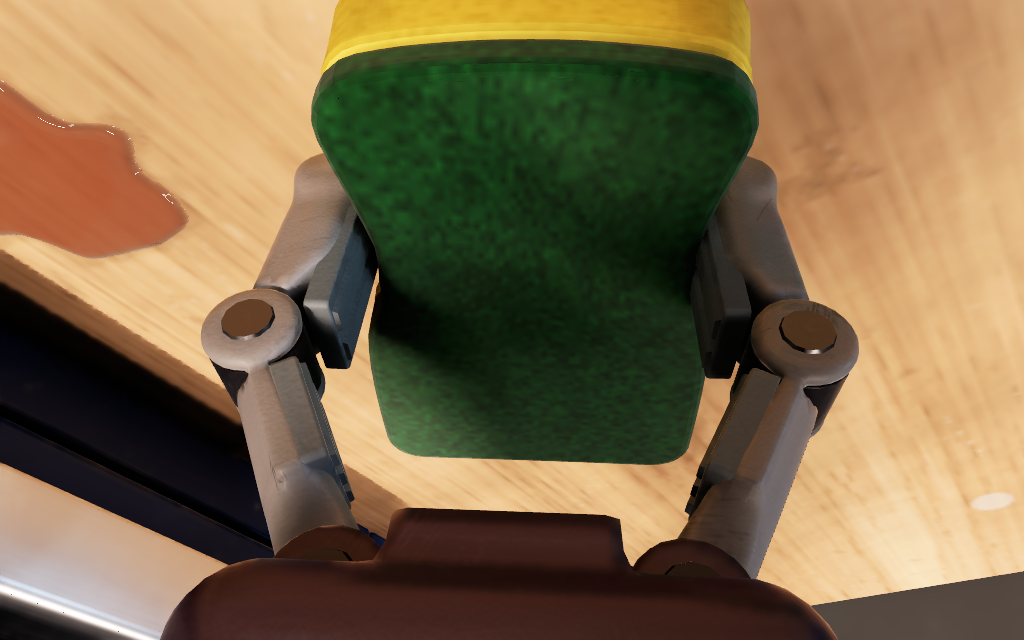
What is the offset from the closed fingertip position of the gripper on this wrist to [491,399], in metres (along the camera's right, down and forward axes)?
(-0.007, 0.032, 0.025)

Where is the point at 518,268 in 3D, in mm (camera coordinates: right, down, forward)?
(1, -8, 116)

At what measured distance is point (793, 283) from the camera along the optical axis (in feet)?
0.32

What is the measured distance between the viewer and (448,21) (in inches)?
3.85

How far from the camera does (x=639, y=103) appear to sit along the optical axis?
0.300 feet

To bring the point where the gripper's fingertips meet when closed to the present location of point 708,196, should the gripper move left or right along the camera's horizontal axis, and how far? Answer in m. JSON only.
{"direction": "right", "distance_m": 0.024}

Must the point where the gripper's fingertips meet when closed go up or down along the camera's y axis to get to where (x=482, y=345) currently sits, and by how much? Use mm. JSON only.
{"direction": "down", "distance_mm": 21}

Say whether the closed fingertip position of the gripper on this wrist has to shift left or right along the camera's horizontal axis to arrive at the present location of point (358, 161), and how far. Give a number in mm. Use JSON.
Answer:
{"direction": "left", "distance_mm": 24}

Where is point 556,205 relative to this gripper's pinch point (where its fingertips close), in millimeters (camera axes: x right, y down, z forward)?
(3, 0, -14)

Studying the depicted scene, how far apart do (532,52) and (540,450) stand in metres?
0.09

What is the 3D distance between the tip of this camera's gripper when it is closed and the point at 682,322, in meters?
0.03

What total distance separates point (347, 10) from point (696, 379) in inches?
3.32

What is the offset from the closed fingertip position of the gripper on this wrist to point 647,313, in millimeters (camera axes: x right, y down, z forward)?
(19, 16, 0)

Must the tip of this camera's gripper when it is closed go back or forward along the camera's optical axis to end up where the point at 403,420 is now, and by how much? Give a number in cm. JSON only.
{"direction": "forward", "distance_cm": 3.2}

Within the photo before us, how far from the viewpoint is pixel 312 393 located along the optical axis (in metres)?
0.09

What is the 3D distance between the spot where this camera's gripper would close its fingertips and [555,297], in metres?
0.01

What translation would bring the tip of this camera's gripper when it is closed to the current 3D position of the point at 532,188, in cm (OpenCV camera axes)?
(0.0, -0.2, -1.6)

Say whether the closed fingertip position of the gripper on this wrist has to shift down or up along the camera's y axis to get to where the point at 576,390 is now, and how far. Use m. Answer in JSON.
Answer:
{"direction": "down", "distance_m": 0.030}

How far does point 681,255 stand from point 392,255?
4.3 centimetres

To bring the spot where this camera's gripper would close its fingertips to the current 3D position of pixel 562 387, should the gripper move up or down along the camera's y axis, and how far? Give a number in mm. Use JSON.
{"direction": "down", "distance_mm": 30}
